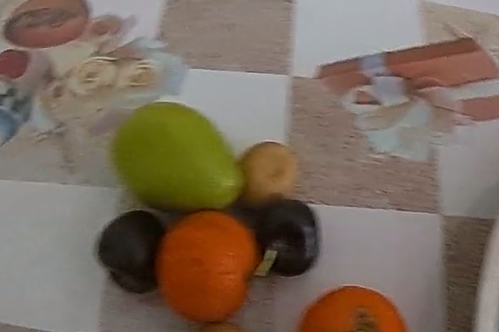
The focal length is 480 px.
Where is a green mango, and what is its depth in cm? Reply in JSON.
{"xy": [171, 154], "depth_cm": 15.9}
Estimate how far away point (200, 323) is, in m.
0.15
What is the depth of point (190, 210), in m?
0.16
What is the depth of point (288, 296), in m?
0.18
